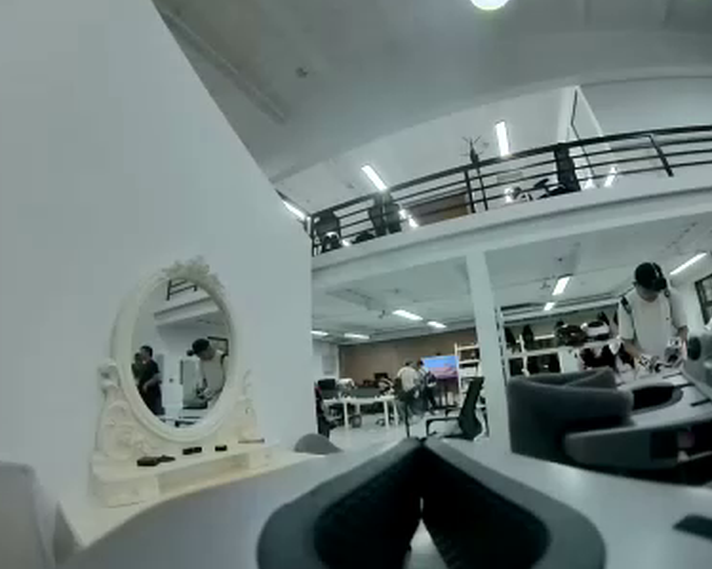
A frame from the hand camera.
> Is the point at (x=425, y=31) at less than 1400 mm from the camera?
no
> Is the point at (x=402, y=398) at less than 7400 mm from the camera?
yes
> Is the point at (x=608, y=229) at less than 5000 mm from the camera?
yes
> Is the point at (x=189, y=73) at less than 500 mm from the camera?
no
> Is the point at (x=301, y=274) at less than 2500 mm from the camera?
yes
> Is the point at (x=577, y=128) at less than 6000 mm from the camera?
yes
